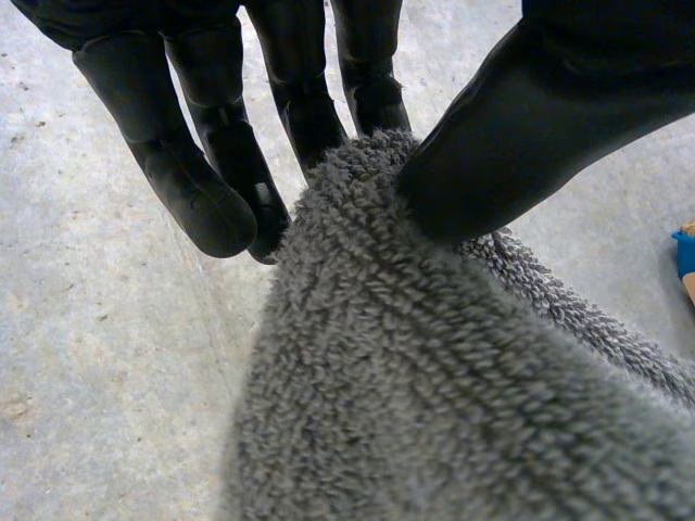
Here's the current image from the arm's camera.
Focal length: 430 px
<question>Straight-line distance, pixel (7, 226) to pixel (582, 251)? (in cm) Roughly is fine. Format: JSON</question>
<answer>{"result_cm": 112}</answer>
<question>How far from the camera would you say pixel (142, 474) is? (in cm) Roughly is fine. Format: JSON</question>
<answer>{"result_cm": 55}</answer>
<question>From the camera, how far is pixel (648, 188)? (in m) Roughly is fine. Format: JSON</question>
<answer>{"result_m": 1.18}</answer>
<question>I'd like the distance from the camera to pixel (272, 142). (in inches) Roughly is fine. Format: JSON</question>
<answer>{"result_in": 29}</answer>
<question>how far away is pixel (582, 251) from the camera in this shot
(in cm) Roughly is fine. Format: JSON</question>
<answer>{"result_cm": 102}</answer>
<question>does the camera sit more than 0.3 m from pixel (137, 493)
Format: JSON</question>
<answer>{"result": true}</answer>
